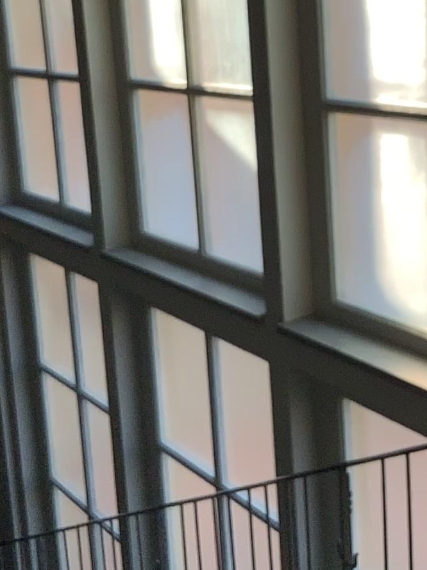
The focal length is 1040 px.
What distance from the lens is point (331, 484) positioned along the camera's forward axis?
4554 mm

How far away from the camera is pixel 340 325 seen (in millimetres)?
4217

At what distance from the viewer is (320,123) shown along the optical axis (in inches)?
161

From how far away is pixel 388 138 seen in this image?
12.7 feet

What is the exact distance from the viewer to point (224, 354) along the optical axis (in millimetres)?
4764

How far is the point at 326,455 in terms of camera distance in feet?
14.8

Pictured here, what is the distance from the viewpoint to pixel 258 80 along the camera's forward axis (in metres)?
4.06

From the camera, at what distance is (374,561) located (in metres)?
4.43

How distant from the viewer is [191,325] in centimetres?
491
